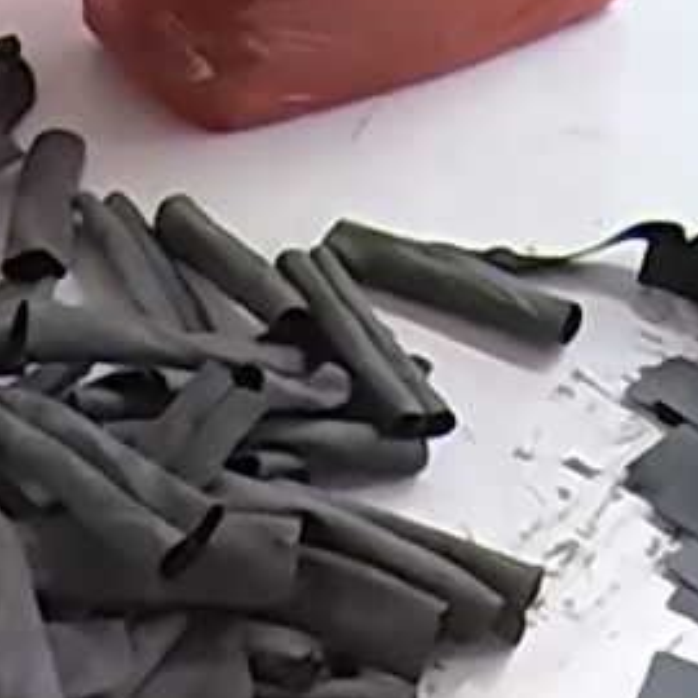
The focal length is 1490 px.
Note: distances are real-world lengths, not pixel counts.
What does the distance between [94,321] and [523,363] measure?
224 millimetres

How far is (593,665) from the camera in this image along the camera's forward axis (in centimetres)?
63.5

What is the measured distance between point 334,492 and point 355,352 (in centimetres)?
7.9

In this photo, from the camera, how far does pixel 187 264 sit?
0.84m

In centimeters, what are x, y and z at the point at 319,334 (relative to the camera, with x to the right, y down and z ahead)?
(-1.5, -0.8, 75.8)

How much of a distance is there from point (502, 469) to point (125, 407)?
18.4cm

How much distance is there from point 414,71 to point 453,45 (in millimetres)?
34

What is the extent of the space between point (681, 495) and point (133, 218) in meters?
0.36

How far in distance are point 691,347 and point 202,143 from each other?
386 mm

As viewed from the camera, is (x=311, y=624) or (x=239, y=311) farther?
(x=239, y=311)

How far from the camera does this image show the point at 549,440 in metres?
0.74

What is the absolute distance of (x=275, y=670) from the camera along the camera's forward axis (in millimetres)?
607

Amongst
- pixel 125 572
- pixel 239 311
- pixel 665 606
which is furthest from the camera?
pixel 239 311

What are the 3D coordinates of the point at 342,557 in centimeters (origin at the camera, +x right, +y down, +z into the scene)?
(-0.2, 8.4, 62.0)

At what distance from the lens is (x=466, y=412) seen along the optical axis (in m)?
0.75

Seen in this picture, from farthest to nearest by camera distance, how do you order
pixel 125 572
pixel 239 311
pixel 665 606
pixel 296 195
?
pixel 296 195 → pixel 239 311 → pixel 665 606 → pixel 125 572

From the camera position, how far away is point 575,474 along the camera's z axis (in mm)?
725

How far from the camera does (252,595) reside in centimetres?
61.3

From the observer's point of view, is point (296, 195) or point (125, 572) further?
point (296, 195)

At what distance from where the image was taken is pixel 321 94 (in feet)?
3.21

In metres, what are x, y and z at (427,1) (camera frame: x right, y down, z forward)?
(0.051, -0.228, 0.962)

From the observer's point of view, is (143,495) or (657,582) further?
(657,582)

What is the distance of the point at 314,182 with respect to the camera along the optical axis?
103.7 centimetres
